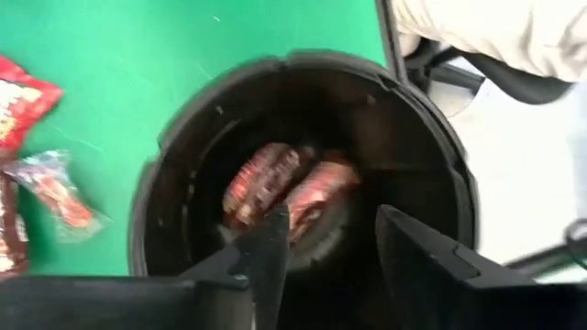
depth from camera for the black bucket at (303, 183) About 23.7 centimetres
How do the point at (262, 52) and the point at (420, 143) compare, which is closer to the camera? The point at (420, 143)
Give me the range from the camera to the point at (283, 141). About 24.2 centimetres
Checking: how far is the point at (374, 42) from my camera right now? About 29.5 centimetres
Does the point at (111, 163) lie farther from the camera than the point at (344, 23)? No
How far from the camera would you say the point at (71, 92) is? About 23.2 centimetres
